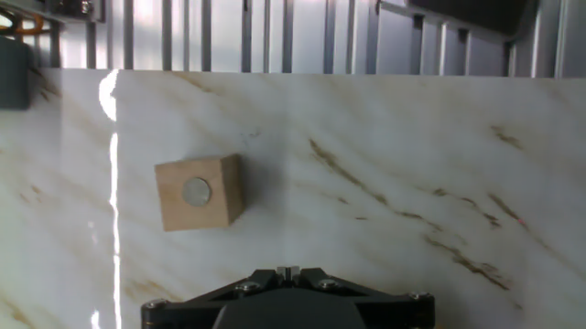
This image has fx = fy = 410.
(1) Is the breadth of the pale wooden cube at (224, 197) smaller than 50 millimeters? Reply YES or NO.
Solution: NO
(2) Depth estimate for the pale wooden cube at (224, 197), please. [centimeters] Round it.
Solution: Close to 35 centimeters.
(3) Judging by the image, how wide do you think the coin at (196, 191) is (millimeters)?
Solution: Close to 25 millimeters.
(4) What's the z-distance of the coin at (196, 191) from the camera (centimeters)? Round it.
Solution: 35 centimeters or so.
